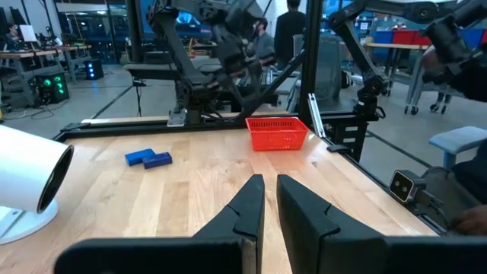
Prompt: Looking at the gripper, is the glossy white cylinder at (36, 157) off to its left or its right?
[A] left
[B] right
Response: A

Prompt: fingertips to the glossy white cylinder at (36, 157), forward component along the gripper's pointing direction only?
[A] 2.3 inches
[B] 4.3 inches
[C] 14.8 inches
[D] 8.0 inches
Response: D

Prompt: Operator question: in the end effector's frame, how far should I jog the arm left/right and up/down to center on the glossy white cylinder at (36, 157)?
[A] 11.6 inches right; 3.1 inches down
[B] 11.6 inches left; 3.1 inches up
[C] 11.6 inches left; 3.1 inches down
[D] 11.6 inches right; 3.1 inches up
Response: C

